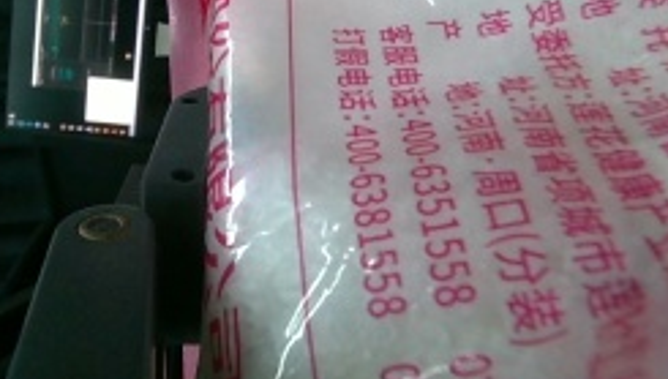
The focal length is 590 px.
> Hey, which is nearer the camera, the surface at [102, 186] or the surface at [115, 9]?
the surface at [115, 9]
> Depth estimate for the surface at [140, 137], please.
2.04 m
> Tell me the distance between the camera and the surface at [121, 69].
1.99 m
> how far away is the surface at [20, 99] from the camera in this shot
1.93 m
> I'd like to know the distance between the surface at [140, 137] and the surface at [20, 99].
0.43 m
